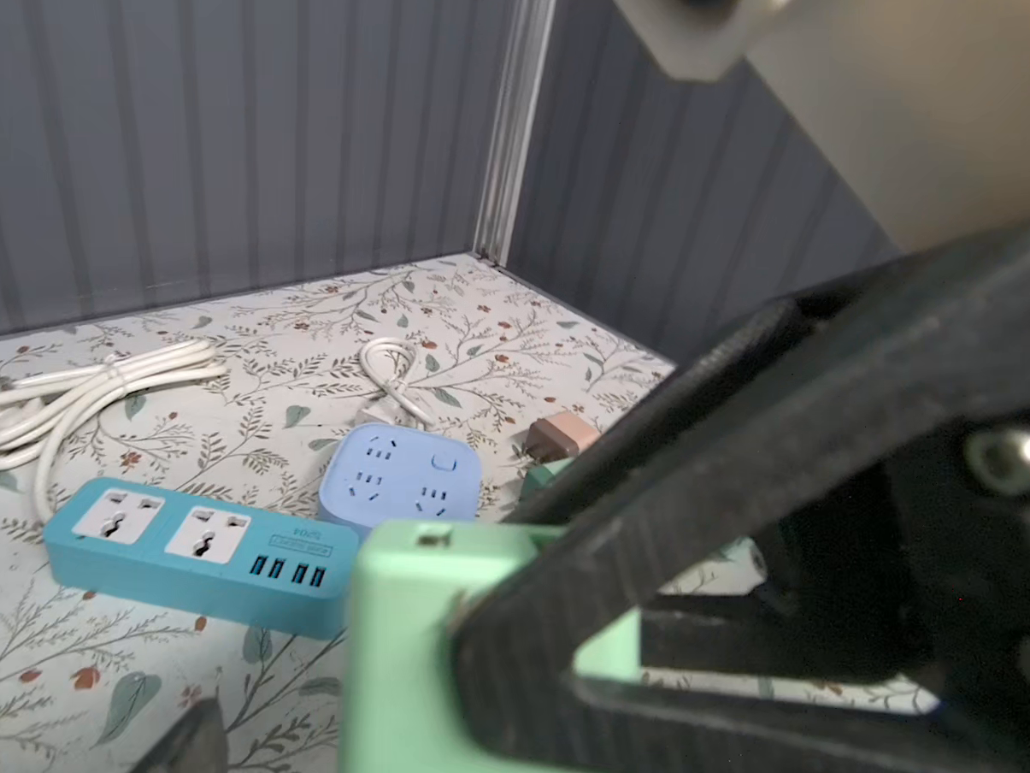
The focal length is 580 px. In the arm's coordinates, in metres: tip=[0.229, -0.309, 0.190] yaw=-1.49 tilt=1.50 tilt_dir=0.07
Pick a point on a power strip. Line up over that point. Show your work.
Power strip: pixel (147, 544)
Going straight down, the gripper lands at: (442, 733)
Gap right in the picture ≈ -0.135 m
Gap up in the picture ≈ 0.168 m
Picture right, in the arm's axes = (cos(yaw), sin(yaw)) = (cos(-1.49), sin(-1.49)) = (0.081, -0.997)
Picture up, in the arm's axes = (-sin(yaw), cos(yaw)) = (0.997, 0.081)
Move = gap right × picture right + gap up × picture up = -0.135 × (0.081, -0.997) + 0.168 × (0.997, 0.081) = (0.157, 0.148) m
Target = tip + move = (0.229, -0.309) + (0.157, 0.148) = (0.386, -0.161) m
Length of the move = √(0.157² + 0.148²) = 0.216 m
Lined up before moving (within 0.02 m)? 0.216 ≥ 0.02, so no
